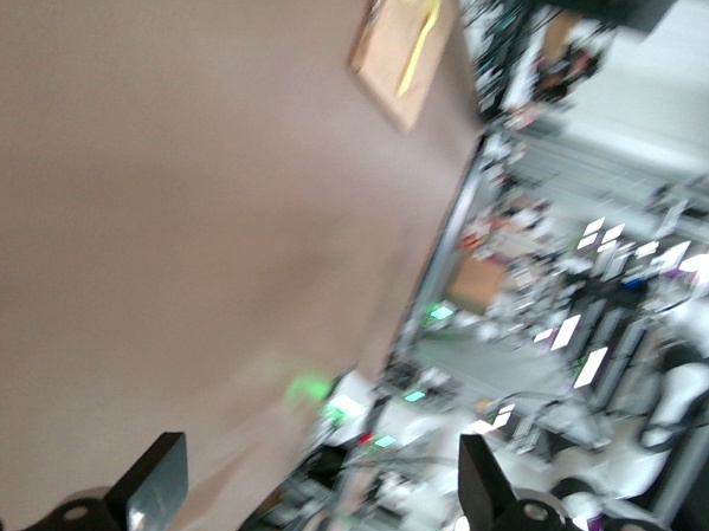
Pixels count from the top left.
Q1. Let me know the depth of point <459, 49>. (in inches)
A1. 41.2 in from the camera.

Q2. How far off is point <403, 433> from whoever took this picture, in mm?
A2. 1228 mm or so.

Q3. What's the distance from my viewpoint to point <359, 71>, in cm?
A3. Roughly 59.3 cm from the viewpoint.

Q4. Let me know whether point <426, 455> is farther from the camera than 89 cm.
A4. yes

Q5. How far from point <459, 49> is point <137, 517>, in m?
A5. They're about 1.126 m apart.

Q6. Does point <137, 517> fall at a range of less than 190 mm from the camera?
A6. yes

